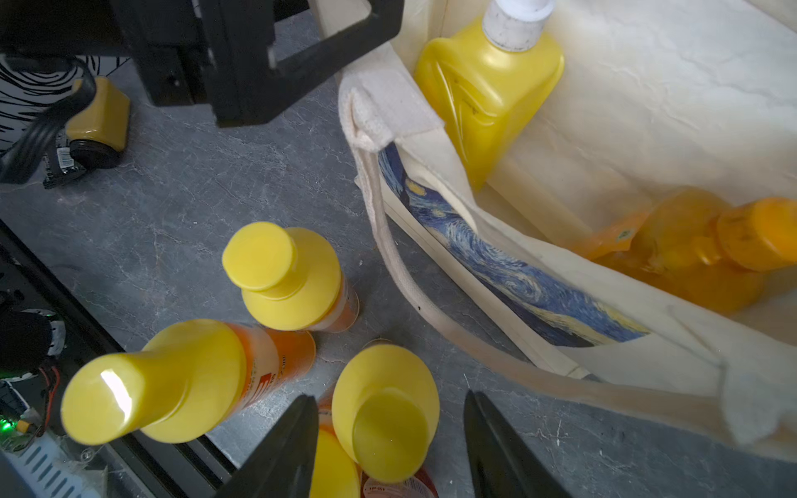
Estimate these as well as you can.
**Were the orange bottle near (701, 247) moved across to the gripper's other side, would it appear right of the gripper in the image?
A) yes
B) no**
B

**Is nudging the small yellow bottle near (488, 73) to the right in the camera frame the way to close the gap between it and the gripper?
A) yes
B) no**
B

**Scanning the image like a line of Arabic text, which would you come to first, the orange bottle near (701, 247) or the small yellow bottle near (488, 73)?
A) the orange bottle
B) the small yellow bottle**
A

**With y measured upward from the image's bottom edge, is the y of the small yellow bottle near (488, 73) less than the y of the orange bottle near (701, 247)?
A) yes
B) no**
B

